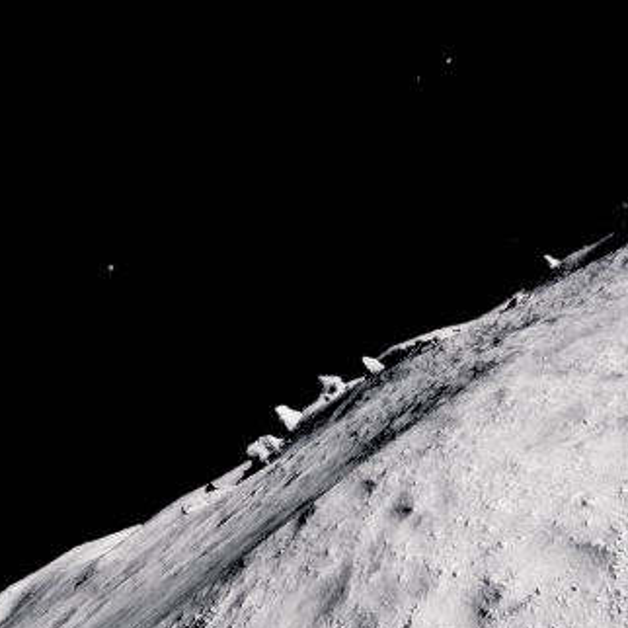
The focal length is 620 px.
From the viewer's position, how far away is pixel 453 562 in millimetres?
6091

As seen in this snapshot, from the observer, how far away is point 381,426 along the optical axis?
20630 mm

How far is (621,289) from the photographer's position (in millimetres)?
20200

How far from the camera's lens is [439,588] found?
5823mm

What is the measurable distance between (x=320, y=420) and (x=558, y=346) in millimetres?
32848

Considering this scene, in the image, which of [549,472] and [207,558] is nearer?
[549,472]

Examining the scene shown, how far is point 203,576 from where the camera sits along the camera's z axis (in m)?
12.3

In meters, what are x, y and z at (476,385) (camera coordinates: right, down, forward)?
(3.59, 1.59, 13.17)

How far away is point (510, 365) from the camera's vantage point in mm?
13829

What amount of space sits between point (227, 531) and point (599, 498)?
15912 millimetres

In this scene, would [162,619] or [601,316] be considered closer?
[162,619]

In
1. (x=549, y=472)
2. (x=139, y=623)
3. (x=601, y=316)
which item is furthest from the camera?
(x=601, y=316)

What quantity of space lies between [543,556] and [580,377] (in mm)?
5120

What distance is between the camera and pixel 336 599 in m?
6.62

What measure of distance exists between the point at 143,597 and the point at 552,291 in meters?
27.2

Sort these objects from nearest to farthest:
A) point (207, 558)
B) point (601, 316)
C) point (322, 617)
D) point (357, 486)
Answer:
point (322, 617), point (357, 486), point (601, 316), point (207, 558)

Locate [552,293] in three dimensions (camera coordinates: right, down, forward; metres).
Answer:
(13.54, -1.04, 33.85)

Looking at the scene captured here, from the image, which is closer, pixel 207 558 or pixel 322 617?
pixel 322 617

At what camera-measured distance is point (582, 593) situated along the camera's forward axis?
4744 millimetres

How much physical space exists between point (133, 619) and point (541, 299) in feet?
90.9

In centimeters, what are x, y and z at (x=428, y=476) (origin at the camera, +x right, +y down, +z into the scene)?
(159, 225, 830)

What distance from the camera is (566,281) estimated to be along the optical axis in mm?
35609

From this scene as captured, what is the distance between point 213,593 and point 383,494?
2636 millimetres
